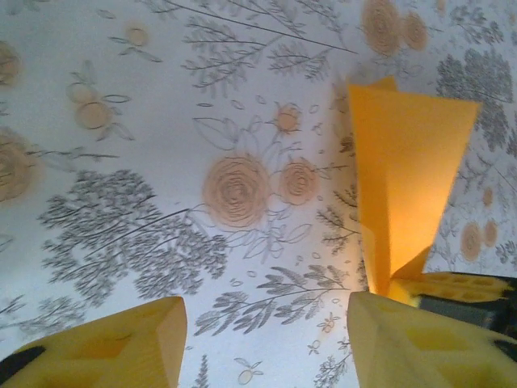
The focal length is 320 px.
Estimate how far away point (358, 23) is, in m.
0.22
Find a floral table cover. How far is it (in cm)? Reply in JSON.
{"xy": [176, 141], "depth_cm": 15.5}
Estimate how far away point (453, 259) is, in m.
0.29
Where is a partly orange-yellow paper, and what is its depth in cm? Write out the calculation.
Pixel: (412, 137)
Edge pixels: (365, 260), (414, 94)
Size in the image = √((414 - 365)² + (260 - 94)²) = 173 px
Actual size ≈ 10.9 cm
Distance from the camera = focal length · actual size / size in the image = 320 · 10.9 / 173 = 20.2 cm
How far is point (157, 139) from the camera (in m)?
0.15
